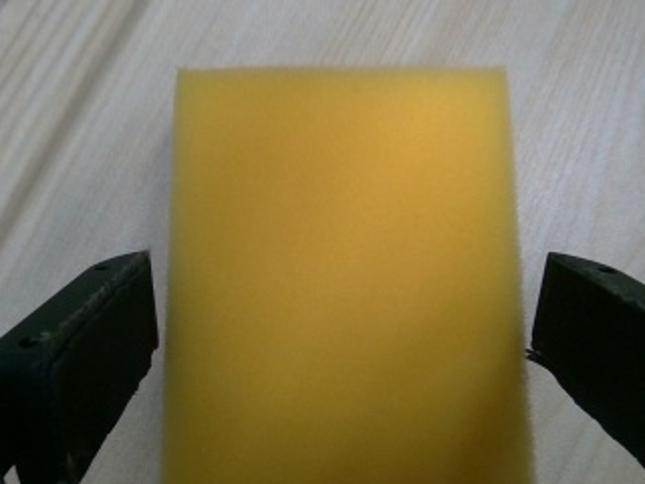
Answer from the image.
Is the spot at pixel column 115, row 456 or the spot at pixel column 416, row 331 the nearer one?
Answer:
the spot at pixel column 416, row 331
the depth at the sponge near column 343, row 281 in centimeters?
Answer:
roughly 8.7 cm
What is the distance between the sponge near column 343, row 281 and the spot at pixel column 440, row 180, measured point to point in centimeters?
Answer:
roughly 2.9 cm
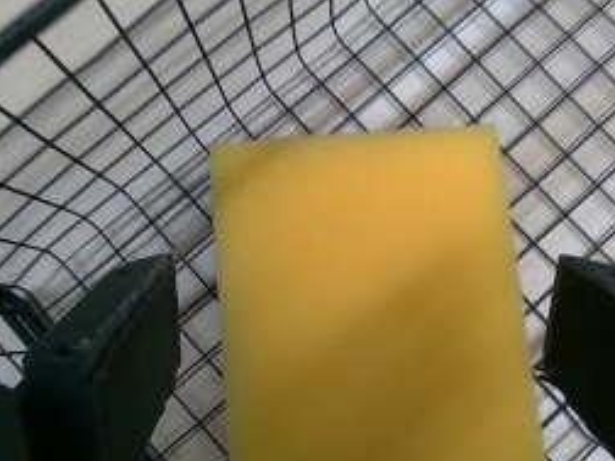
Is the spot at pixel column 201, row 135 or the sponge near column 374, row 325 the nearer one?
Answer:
the sponge near column 374, row 325
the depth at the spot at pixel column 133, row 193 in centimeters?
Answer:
roughly 15.6 cm
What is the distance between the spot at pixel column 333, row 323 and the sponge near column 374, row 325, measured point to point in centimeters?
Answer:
roughly 0.9 cm
